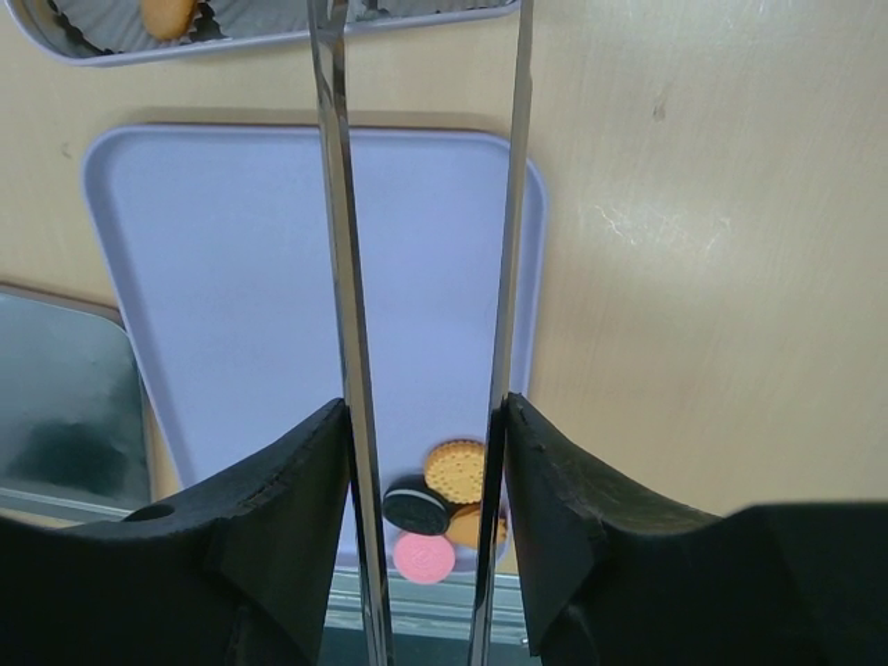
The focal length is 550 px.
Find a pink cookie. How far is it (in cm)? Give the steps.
Position in the image: (423, 558)
Edge pixels: (394, 558), (454, 558)
Apparent size = 454 - 394 = 60 px
Physical size ≈ 4.2 cm
Distance = focal length * physical size / apparent size = 550 * 4.2 / 60 = 38.5 cm
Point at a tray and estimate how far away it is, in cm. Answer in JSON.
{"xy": [211, 214], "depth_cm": 27.4}
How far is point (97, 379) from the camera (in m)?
0.330
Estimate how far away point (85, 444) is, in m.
0.360
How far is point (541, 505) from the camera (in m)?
0.089
